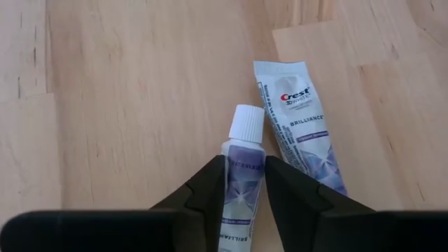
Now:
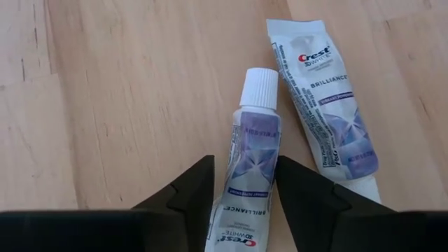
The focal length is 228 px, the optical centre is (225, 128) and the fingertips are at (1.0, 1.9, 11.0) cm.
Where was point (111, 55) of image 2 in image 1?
[108, 79]
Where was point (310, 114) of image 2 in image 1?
[289, 149]
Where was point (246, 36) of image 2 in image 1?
[235, 71]
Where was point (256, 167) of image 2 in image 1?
[241, 197]
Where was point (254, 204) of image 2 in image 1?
[237, 230]
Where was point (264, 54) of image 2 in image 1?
[251, 88]
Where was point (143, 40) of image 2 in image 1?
[140, 67]
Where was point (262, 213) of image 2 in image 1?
[244, 239]
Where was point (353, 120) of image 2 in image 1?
[326, 158]
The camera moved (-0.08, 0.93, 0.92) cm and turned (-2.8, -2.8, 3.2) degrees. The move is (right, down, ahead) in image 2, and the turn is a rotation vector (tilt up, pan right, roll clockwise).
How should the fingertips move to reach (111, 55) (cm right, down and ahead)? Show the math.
In image 1: (108, 79)
Lens distortion: small
Without the rotation = (108, 79) rotated by (2.8, 2.8, -3.2) degrees = (118, 75)
Shift in y = 75 − 55 = 20 px
Pixels from centre = 75 − 128 = -53 px
Depth = (focal length × move down − pixels from centre × move ahead) / shift = (228 × 0.93 − (-53) × 0.92) / 20 = (212.04 − (-48.76)) / 20 = 260.8 / 20 = 13.0 cm
Right of the camera = (x − centre x) × depth / focal length = (111 − 225) × 13.0 / 228 = -6.5 cm
Down from the camera = (y − centre y) × depth / focal length = (55 − 128) × 13.0 / 228 = -4.2 cm
From the fingertips = (right, down, depth) − fingertips = (-6.5, -4.2, 13.0) − (1.0, 1.9, 11.0) = (-7.5, -6.1, 2.0) cm
Between the fingers? no
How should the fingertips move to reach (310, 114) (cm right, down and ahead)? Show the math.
In image 1: (289, 149)
Lens distortion: small
Without the rotation = (289, 149) rotated by (2.8, 2.8, -3.2) degrees = (302, 134)
Shift in y = 134 − 114 = 20 px
Pixels from centre = 134 − 128 = 6 px
Depth = (focal length × move down − pixels from centre × move ahead) / shift = (228 × 0.93 − 6 × 0.92) / 20 = (212.04 − 5.52) / 20 = 206.52 / 20 = 10.3 cm
Right of the camera = (x − centre x) × depth / focal length = (310 − 225) × 10.3 / 228 = 3.8 cm
Down from the camera = (y − centre y) × depth / focal length = (114 − 128) × 10.3 / 228 = -0.6 cm
From the fingertips = (right, down, depth) − fingertips = (3.8, -0.6, 10.3) − (1.0, 1.9, 11.0) = (2.8, -2.5, -0.7) cm
Between the fingers? no
